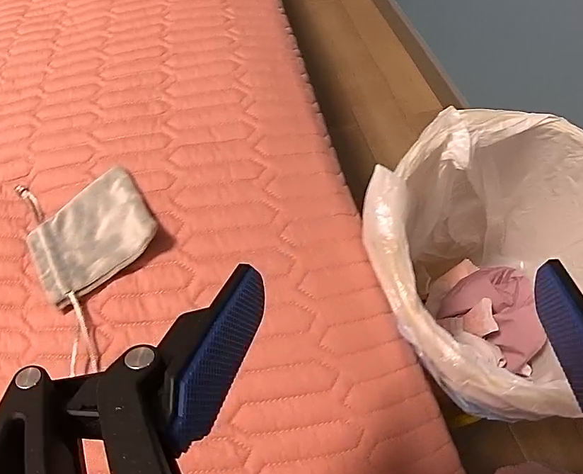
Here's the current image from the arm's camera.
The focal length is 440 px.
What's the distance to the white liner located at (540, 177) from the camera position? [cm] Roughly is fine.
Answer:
37 centimeters from the camera.
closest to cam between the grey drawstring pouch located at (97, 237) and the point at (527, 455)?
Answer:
The grey drawstring pouch located at (97, 237), it seems.
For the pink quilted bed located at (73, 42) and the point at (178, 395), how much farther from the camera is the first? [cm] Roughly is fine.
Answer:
31 centimeters more distance.
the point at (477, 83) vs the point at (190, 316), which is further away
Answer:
I'd go with the point at (477, 83).
